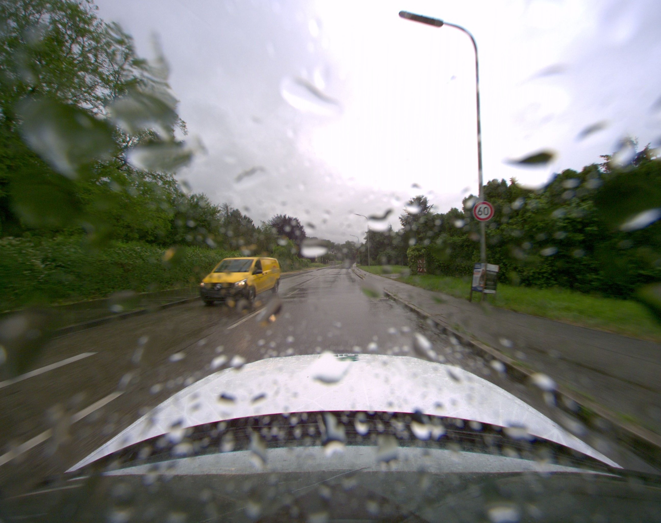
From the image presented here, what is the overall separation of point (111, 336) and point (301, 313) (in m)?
4.40

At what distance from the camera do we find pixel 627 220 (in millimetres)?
7141

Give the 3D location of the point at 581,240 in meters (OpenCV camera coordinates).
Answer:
(8.45, -0.67, 8.50)

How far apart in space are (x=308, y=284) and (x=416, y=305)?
448 inches

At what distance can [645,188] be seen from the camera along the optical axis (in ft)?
23.1

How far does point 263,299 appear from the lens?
10.9 m

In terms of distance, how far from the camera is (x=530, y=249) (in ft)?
33.4

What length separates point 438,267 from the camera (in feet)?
57.7

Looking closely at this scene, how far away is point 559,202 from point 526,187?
7.38 feet

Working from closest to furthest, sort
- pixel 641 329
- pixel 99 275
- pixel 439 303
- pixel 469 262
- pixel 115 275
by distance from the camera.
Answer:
pixel 641 329, pixel 439 303, pixel 99 275, pixel 115 275, pixel 469 262

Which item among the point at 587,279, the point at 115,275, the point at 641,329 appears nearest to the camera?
the point at 641,329

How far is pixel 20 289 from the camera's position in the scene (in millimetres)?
8197

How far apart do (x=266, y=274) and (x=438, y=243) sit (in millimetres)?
11760

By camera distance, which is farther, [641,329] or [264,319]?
[264,319]

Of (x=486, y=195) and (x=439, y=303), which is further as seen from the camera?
(x=486, y=195)

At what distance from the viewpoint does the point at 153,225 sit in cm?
1383

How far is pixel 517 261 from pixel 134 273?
17.8 m

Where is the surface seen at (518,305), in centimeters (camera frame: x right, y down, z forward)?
(484, 118, 653)

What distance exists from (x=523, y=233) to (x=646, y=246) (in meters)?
3.39

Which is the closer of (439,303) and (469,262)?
(439,303)

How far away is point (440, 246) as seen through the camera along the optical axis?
54.7ft

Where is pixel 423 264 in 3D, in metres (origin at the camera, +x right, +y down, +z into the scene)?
(7.53, 0.36, 21.02)

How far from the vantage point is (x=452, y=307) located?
282 inches
